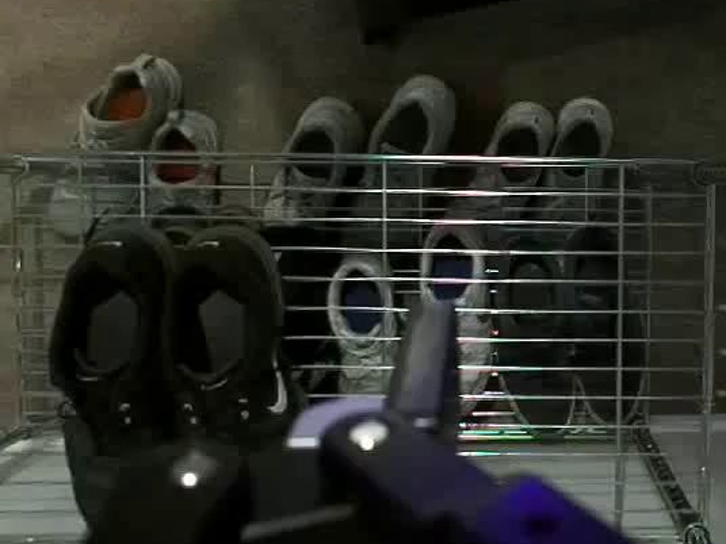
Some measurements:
Of the spot at (699, 458) and the spot at (281, 88), the one farther from the camera is the spot at (281, 88).
The spot at (489, 211) is at a depth of 5 ft.
The scene depth at the spot at (537, 264) is 5 ft.
The image puts the spot at (286, 99) at a depth of 5 ft.
The camera is separated from the spot at (719, 241) by 5 ft.
The scene depth at the spot at (573, 299) is 5 ft.
The distance separating the spot at (699, 458) and the spot at (281, 88) is roughly 3 ft.
